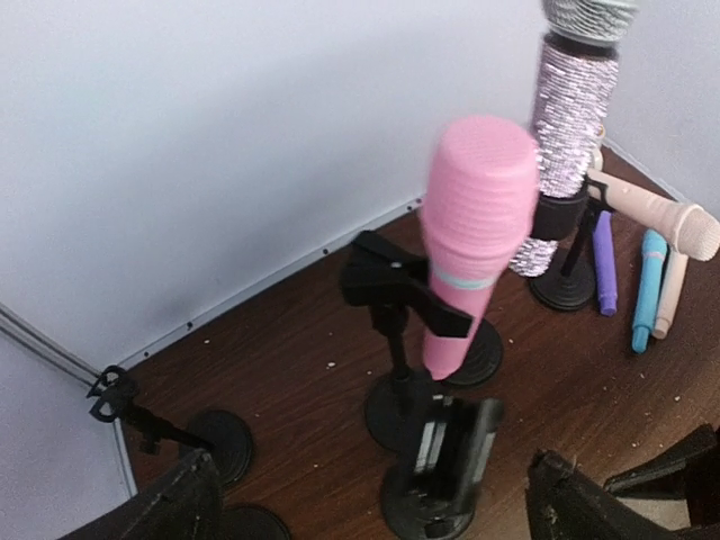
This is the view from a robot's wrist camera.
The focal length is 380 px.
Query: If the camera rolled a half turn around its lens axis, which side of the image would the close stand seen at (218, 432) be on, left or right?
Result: right
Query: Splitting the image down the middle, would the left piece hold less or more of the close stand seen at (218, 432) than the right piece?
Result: more
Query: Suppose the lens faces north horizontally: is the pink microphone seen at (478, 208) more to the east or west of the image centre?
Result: east
